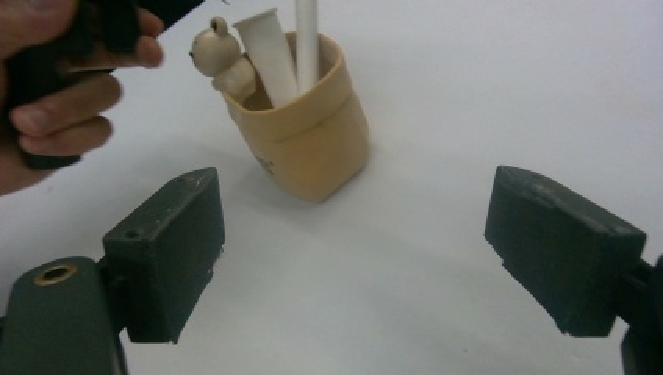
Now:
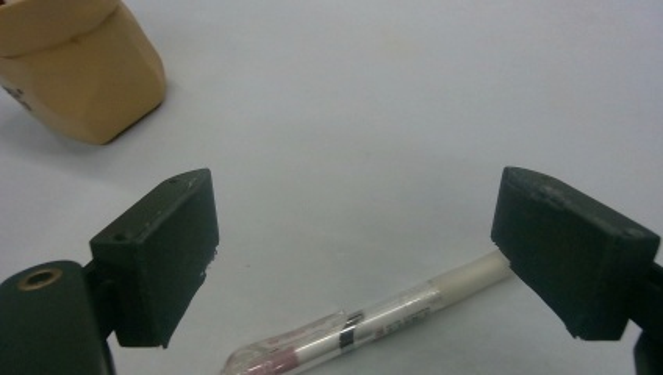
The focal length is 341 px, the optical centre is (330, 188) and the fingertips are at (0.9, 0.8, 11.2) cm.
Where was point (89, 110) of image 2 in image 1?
[317, 176]
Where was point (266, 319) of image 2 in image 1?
out of view
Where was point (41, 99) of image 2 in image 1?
[285, 170]
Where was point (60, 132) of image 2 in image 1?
[288, 191]
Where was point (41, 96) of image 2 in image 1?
[286, 168]
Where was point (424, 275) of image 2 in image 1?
out of view
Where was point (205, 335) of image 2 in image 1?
out of view
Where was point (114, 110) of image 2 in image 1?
[333, 175]
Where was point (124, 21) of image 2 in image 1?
[352, 103]
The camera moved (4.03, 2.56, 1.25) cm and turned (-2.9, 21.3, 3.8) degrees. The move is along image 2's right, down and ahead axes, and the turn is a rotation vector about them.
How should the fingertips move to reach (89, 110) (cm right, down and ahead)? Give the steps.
In image 1: (317, 176)
Lens distortion: small
With the camera's turn undone = (317, 176) rotated by (2.9, -21.3, -3.8) degrees = (180, 162)
Shift in x = 180 − 89 = 91 px
Pixels from centre = 180 − 330 = -150 px
Depth = (focal length × move right − pixels from centre × move ahead) ÷ shift = (341 × 4.03 − (-150) × 1.25) ÷ 91 = (1374.23 − (-187.5)) ÷ 91 = 1561.73 ÷ 91 = 17.2 cm
Right of the camera = (x − centre x) × depth ÷ focal length = (89 − 330) × 17.2 ÷ 341 = -12.2 cm
Down from the camera = (y − centre y) × depth ÷ focal length = (110 − 188) × 17.2 ÷ 341 = -3.9 cm
From the fingertips = (right, down, depth) − fingertips = (-12.2, -3.9, 17.2) − (0.9, 0.8, 11.2) = (-13.1, -4.7, 6.0) cm
Would the fingertips close on that exact spot? no
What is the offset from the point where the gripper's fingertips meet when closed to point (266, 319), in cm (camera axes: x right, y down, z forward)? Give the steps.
In image 1: out of view, so can't triangulate
Estimated depth ≈ 13.4 cm
Right of the camera = (x − centre x) × depth ÷ focal length = (266 − 330) × 13.4 ÷ 341 = -2.5 cm
Down from the camera = (y − centre y) × depth ÷ focal length = (319 − 188) × 13.4 ÷ 341 = 5.1 cm
From the fingertips = (right, down, depth) − fingertips = (-2.5, 5.1, 13.4) − (0.9, 0.8, 11.2) = (-3.4, 4.3, 2.2) cm
Would the fingertips close on that exact spot? no
